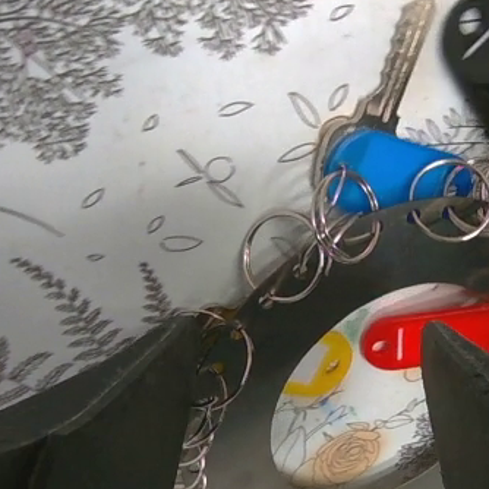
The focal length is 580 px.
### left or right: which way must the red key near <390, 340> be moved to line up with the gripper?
Left

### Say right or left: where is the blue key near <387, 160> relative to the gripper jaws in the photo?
Right

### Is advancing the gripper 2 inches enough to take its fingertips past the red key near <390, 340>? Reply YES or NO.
YES

